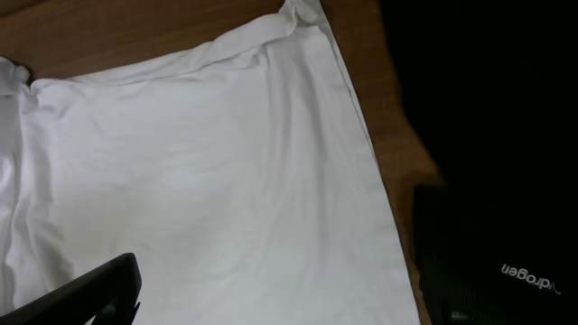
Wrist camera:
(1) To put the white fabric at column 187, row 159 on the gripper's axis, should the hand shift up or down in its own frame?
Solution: down
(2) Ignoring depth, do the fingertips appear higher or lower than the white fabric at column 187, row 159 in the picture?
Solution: lower
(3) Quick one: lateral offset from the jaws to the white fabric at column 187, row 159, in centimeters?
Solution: left by 13 centimeters
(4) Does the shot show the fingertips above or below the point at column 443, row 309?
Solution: above
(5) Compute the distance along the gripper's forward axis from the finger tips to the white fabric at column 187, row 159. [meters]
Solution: 0.27 meters
